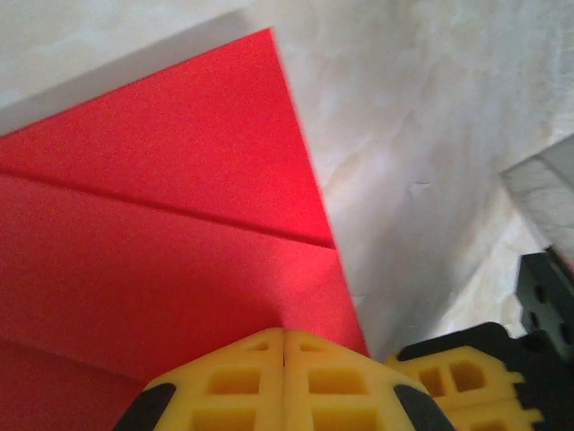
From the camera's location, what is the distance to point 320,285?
0.105 m

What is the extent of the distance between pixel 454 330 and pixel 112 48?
0.200 metres

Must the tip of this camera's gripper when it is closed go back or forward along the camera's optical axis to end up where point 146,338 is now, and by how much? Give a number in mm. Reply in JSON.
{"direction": "back", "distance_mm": 21}

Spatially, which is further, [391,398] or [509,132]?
[509,132]

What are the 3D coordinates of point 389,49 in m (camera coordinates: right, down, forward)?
(0.037, -0.057, 0.119)

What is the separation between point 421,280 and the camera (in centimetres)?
15.6

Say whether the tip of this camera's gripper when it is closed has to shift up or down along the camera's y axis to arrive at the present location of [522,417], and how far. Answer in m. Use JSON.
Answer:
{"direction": "down", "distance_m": 0.021}

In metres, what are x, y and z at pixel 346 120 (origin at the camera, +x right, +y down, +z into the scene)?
(0.020, -0.030, 0.110)

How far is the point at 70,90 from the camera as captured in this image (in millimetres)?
62

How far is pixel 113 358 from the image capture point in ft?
0.228

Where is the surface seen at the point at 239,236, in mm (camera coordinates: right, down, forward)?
(-10, 4, 83)

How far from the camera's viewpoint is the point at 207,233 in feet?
0.254

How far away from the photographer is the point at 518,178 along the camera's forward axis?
0.082 metres

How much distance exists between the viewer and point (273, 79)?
8.4 cm

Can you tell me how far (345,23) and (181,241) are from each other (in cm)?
8.0

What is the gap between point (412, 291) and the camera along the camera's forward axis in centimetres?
15.3

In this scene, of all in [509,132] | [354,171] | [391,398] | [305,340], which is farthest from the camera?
[509,132]

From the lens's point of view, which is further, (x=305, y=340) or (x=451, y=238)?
(x=451, y=238)

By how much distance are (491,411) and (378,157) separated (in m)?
0.085

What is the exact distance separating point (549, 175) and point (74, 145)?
0.317 ft

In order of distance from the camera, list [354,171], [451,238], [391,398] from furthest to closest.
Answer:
[451,238] → [354,171] → [391,398]

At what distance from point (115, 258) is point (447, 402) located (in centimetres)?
10.8

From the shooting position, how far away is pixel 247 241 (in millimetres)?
84

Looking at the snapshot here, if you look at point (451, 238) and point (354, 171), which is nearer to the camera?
point (354, 171)

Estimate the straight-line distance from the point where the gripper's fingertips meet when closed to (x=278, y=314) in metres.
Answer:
0.009

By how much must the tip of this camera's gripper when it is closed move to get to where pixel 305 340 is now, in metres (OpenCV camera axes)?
(0.005, -0.006, -0.011)

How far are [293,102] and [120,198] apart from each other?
2.06 inches
